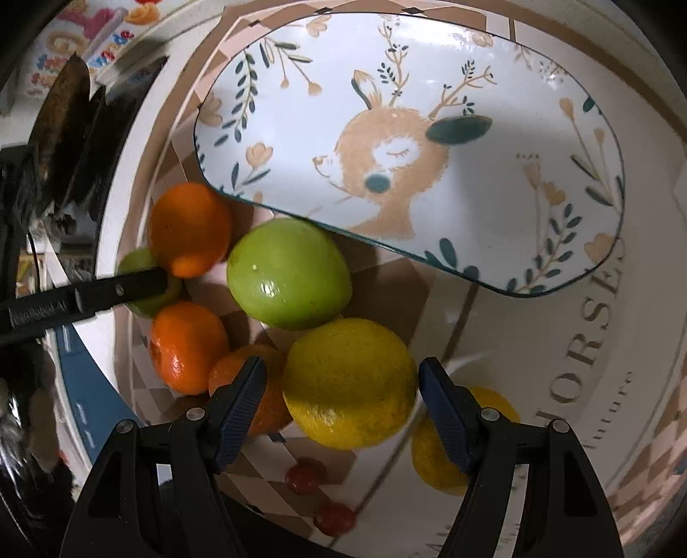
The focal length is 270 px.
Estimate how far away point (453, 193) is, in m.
0.115
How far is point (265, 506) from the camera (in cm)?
18.0
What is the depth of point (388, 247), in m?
0.112
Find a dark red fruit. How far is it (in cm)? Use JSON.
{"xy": [306, 475], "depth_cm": 15.4}
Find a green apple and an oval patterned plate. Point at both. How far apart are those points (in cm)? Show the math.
Green apple: pixel (287, 274), depth: about 10.3 cm
Oval patterned plate: pixel (421, 138), depth: about 11.8 cm
Difference in the image plane: about 9.7 cm
Depth difference = 11.8 - 10.3 = 1.5 cm
Total distance = sqrt(difference in the image plane^2 + depth difference^2) = sqrt(9.7^2 + 1.5^2) = 9.8 cm
